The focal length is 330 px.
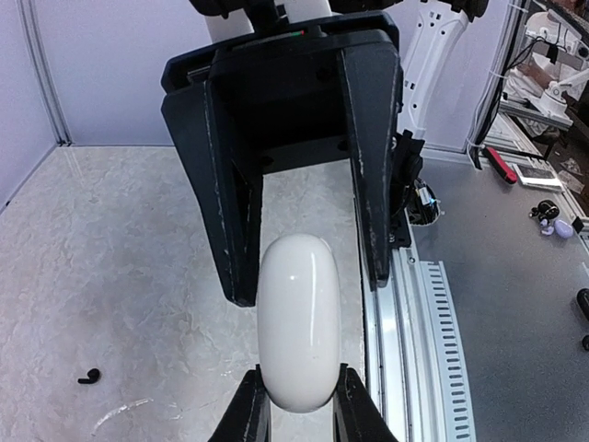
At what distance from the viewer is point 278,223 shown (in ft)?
1.636

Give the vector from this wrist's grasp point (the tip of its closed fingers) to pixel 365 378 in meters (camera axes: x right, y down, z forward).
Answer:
(0.080, 0.129, 0.245)

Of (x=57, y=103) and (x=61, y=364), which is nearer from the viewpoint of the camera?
(x=61, y=364)

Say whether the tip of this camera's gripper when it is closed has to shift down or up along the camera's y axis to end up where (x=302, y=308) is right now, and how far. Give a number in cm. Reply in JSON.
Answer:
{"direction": "up", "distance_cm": 3.0}

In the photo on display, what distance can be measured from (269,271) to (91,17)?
2.397ft

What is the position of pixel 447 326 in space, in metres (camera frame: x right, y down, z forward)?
(0.199, 0.137, 0.379)

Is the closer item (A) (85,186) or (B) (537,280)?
(B) (537,280)

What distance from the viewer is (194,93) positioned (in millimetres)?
107

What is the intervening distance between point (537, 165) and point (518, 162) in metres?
0.069

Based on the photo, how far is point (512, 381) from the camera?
31.9 centimetres

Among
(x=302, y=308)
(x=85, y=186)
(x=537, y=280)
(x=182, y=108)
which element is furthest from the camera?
(x=85, y=186)

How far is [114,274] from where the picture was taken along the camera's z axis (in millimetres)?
412

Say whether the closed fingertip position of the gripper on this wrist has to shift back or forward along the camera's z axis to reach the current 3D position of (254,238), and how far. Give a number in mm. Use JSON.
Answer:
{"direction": "forward", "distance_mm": 23}

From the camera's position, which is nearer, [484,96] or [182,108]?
[182,108]

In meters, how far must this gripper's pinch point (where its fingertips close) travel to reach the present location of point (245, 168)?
0.081

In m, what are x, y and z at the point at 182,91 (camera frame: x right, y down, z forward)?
(-0.042, -0.048, 0.109)

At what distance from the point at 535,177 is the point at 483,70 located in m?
0.297

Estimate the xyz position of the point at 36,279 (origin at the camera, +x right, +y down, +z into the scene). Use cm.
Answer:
(-40.4, 9.0, 38.9)

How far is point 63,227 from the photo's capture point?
0.466 metres

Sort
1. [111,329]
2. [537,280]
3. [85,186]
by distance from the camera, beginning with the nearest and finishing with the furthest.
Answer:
[111,329]
[537,280]
[85,186]

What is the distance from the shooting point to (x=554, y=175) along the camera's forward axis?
2.154 ft

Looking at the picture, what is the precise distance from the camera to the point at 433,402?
1.014 feet

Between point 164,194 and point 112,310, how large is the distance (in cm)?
23.0

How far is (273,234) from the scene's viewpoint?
0.482 meters

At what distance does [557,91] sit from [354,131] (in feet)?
4.228

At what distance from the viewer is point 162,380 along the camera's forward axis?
0.318 meters

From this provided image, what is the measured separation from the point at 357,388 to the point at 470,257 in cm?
46.6
